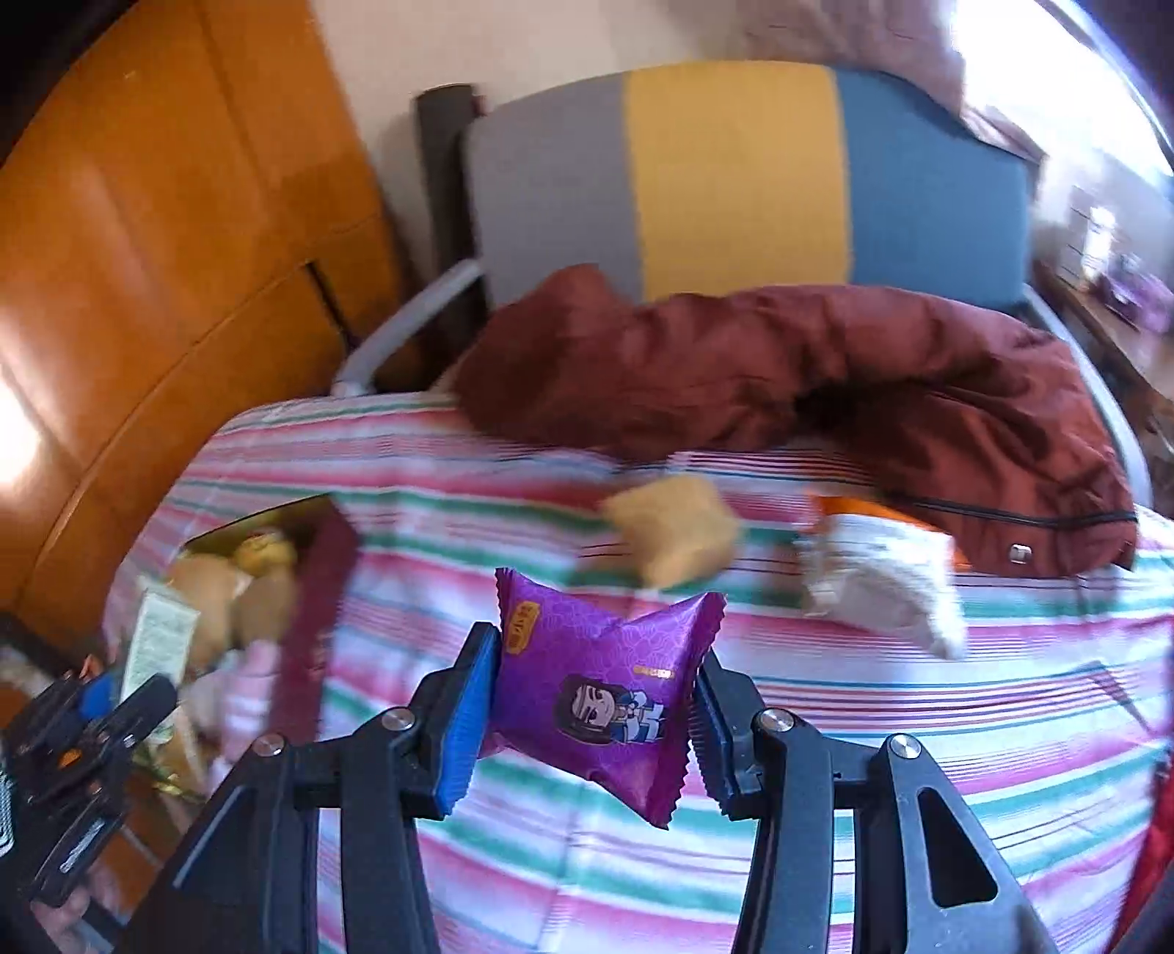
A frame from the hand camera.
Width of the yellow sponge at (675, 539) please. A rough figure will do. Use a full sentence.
A gripper closing on the yellow sponge at (675, 539) needs an opening of about 7 cm.

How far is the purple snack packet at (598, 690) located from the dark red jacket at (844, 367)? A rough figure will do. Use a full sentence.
A straight line from the purple snack packet at (598, 690) to the dark red jacket at (844, 367) would be 29 cm long.

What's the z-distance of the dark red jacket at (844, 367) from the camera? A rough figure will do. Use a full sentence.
The camera sees the dark red jacket at (844, 367) at a depth of 27 cm.

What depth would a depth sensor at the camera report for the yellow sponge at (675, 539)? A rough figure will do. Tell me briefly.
The depth of the yellow sponge at (675, 539) is 26 cm.

